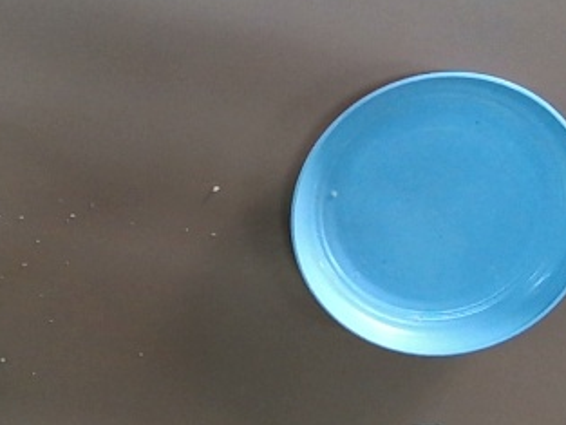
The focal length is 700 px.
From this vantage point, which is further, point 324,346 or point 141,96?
point 324,346

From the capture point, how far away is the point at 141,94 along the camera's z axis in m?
0.458

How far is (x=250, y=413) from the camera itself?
54.6cm

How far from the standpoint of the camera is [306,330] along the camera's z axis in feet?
1.710

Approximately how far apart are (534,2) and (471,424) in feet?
1.029

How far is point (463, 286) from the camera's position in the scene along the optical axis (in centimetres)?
50.0

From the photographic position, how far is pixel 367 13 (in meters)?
0.442

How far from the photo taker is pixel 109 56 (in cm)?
44.9

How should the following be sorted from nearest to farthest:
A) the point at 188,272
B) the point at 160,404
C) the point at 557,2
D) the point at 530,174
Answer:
1. the point at 557,2
2. the point at 530,174
3. the point at 188,272
4. the point at 160,404

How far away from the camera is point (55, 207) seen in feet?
1.592

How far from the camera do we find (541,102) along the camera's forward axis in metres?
0.439

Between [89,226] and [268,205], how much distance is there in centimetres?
12.8

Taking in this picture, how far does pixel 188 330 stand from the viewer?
0.521m

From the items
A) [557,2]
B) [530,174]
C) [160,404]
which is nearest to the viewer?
[557,2]

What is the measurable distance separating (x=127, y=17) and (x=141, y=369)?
0.856ft

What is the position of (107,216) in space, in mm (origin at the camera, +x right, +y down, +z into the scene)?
(-123, 2, 488)

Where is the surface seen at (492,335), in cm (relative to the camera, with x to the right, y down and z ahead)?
(14.5, 8.5, 49.6)

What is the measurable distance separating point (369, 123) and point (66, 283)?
245 mm

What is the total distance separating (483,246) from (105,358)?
288mm

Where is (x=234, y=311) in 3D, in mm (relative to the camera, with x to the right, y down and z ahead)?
(-36, 72, 515)

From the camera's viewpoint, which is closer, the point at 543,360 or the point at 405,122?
the point at 405,122

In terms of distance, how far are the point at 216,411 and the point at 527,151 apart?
298mm

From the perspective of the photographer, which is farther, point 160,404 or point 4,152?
point 160,404
